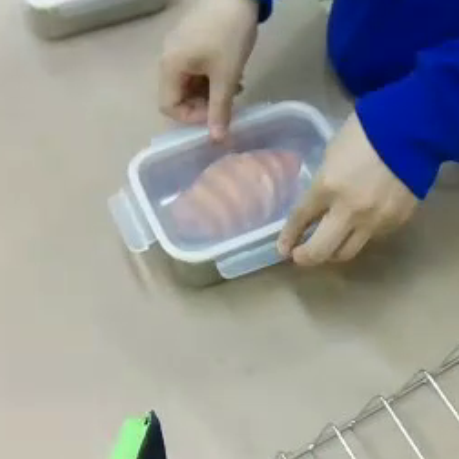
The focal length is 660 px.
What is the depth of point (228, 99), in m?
0.575
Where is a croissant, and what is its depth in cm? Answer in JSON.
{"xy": [243, 190], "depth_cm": 59.0}
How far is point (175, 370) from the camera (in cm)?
52.2
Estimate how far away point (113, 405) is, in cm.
50.1
